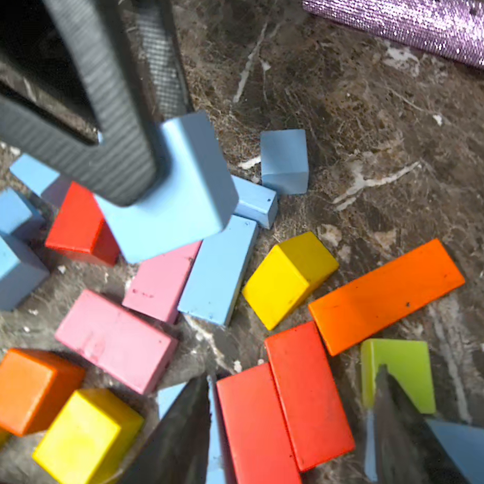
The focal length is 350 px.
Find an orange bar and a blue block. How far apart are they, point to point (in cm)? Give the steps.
Orange bar: at (416, 278), depth: about 20.5 cm
Blue block: at (211, 291), depth: about 20.1 cm
Difference across the image: about 11.9 cm
Depth difference = 20.5 - 20.1 = 0.4 cm
Straight-line distance = sqrt(difference across the image^2 + depth difference^2) = sqrt(11.9^2 + 0.4^2) = 11.9 cm
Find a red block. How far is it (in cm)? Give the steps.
Position in the image: (318, 428)
Edge pixels: (281, 405), (336, 387)
Span in pixels = sqrt((336 - 281)^2 + (405 - 387)^2) = 58 px
Real span: about 2.9 cm
Distance = focal length * real span / span in pixels = 350 * 2.9 / 58 = 17.5 cm
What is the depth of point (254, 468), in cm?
16.9
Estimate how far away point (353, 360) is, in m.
0.201
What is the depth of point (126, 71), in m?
0.078
